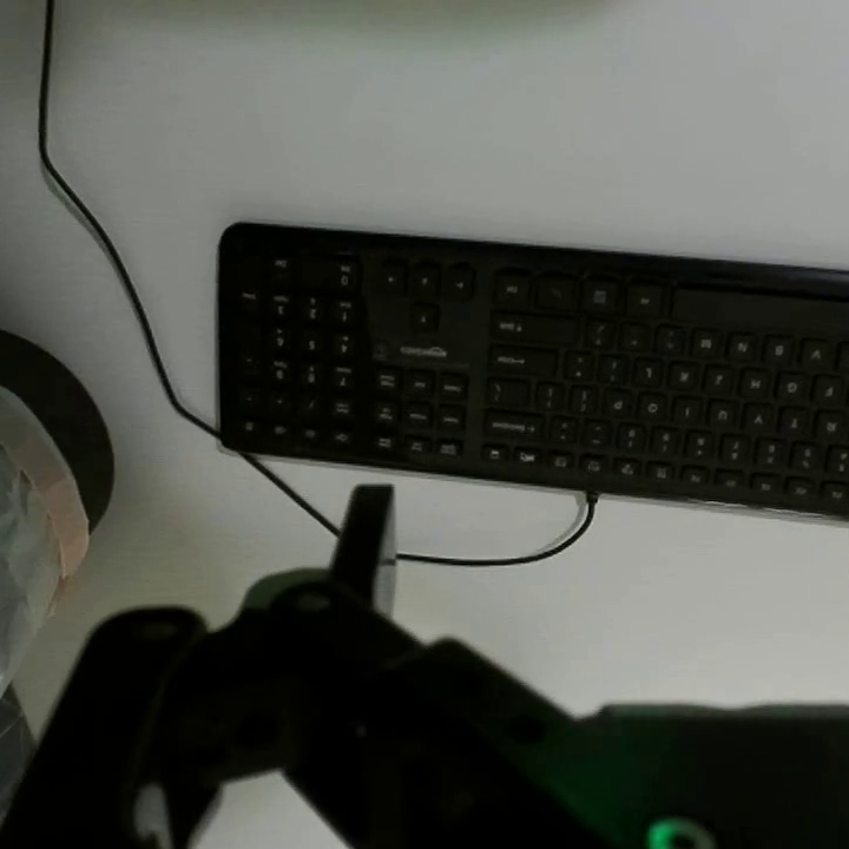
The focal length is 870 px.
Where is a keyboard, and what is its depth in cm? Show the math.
Position in the image: (774, 387)
Endpoints: (619, 494), (641, 256)
Span in pixels = sqrt((641 - 619)^2 + (494 - 256)^2) = 239 px
True span: about 13.4 cm
Distance from the camera = focal length * true span / span in pixels = 870 * 13.4 / 239 = 48.8 cm
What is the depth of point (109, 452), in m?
0.564
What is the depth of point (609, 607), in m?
0.547
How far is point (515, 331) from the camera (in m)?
0.477
